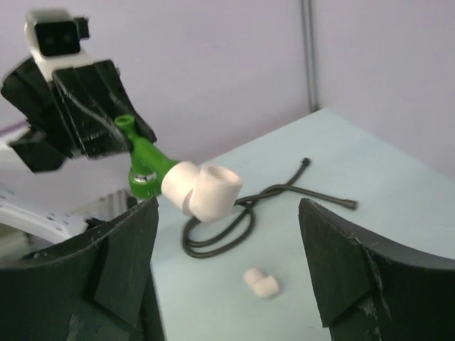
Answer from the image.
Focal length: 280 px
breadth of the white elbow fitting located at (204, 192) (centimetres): 4.1
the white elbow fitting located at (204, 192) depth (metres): 0.203
